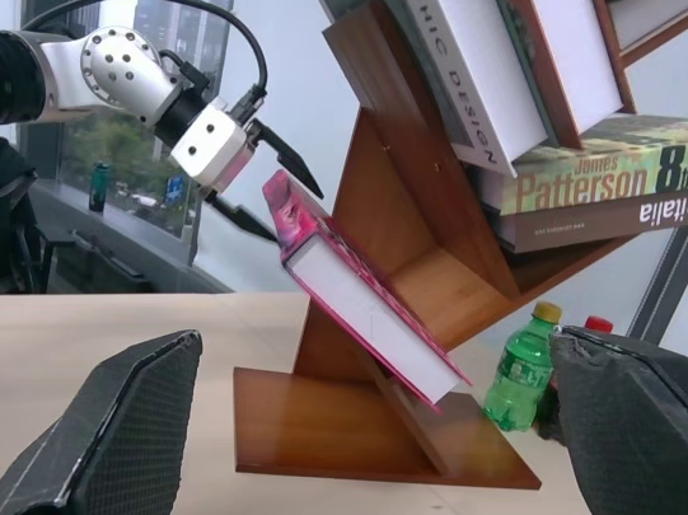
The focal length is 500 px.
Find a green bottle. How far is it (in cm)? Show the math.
Location: (523, 384)
Edges: (503, 430), (548, 301)
Apparent size = √((548 - 503)² + (430 - 301)²) = 137 px
Real size ≈ 15.4 cm
Distance from the camera = focal length · real size / apparent size = 500 · 15.4 / 137 = 56.2 cm
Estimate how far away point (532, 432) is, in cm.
58.5
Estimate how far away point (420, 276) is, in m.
0.517
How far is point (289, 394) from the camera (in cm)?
51.9
